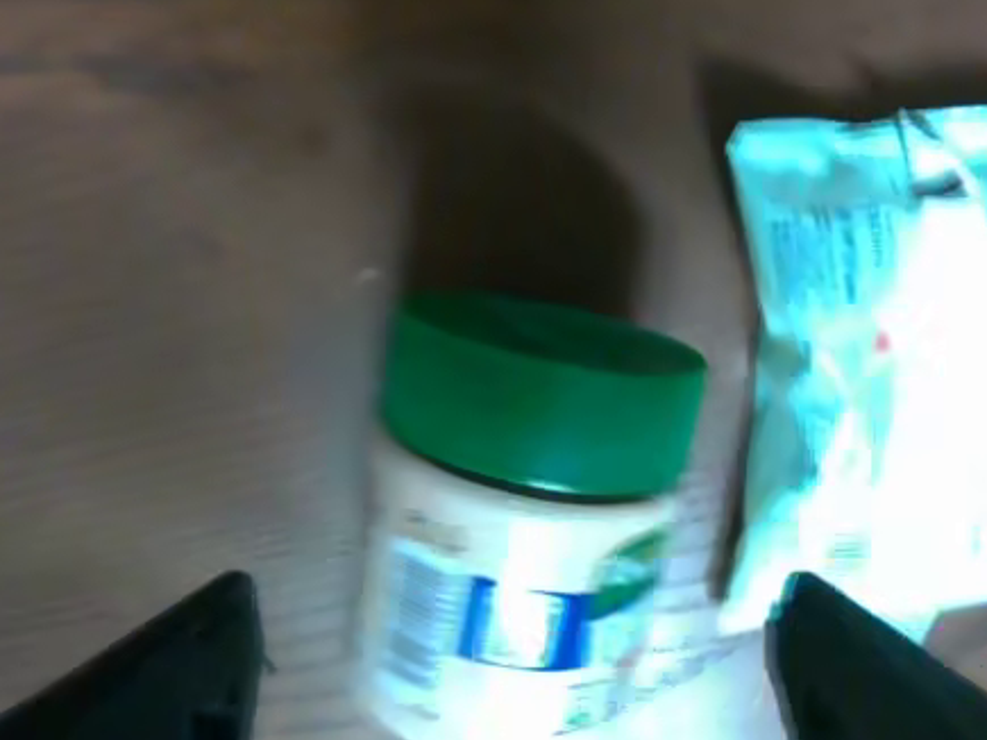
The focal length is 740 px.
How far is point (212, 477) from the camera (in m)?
0.195
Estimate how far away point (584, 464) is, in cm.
12.7
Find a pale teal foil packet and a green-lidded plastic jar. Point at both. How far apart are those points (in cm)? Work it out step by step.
Pale teal foil packet: pixel (920, 212), depth ~ 15.6 cm
Green-lidded plastic jar: pixel (541, 396), depth ~ 12.8 cm
Offset in the image plane ~ 9.0 cm
Depth offset = 15.6 - 12.8 = 2.8 cm
Distance = sqrt(offset in the image plane**2 + depth offset**2) = sqrt(9.0**2 + 2.8**2) = 9.4 cm
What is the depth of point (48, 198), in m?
0.177
